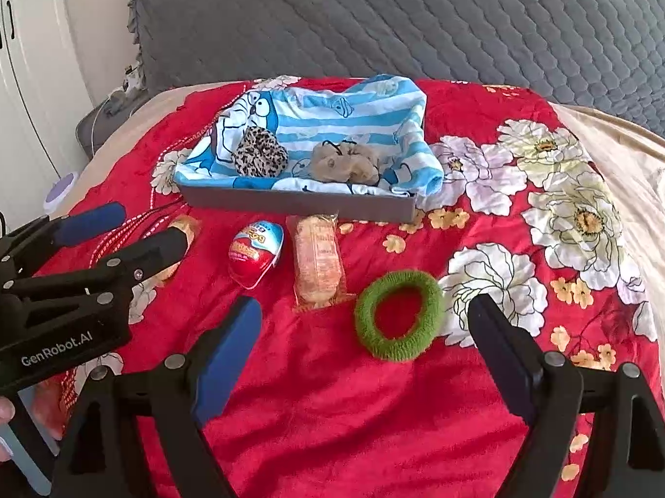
Would a line sliding down from the top of the photo reach the leopard-print scrunchie before the egg seen at <255, 252>? Answer in JSON.
Answer:
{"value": "yes"}
Would the leopard-print scrunchie need a longer hook than the snack to pull it in to the camera? Answer in JSON.
Answer:
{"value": "yes"}
